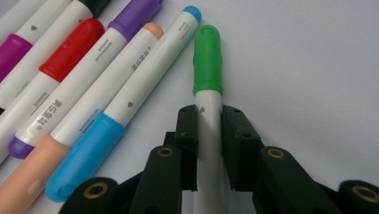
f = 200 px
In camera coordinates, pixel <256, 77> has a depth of 12.5 centimeters.
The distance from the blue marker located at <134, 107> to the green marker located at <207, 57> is 4.9 centimeters.
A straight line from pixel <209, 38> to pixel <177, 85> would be 3.8 centimeters long.
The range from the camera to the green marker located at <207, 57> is 9.5 centimeters.
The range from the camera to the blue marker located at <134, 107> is 10.9 centimeters.
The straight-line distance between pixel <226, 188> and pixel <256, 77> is 7.2 centimeters.
